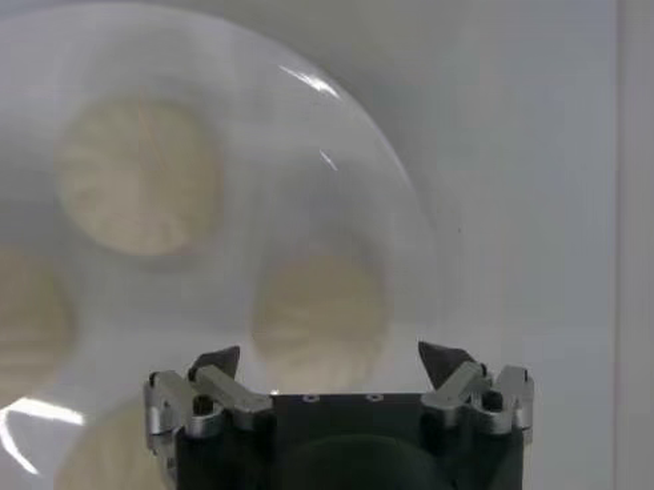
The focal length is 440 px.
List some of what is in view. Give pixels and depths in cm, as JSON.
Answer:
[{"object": "steamed baozi", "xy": [137, 173], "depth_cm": 23.2}]

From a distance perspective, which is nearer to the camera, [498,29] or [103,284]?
[103,284]

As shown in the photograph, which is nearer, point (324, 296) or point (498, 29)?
point (324, 296)

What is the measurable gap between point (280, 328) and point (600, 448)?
27.8 cm

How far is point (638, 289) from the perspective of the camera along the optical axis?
1.119 ft

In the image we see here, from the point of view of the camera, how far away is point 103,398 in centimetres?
22.5

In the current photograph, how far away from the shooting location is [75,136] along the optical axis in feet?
0.720

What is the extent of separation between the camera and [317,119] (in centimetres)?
25.1

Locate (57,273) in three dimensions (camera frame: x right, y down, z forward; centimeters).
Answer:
(-13.8, 1.5, 21.8)

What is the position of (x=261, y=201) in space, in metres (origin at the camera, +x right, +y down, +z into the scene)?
(-0.038, -0.025, 0.254)

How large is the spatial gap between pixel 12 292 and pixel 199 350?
97mm

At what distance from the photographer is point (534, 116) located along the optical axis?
1.058 ft

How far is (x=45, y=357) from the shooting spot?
0.216m

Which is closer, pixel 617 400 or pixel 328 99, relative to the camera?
pixel 328 99

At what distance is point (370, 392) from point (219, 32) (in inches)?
8.75

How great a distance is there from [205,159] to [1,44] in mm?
103

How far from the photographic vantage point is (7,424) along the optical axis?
0.686 feet

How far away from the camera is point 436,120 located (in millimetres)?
297
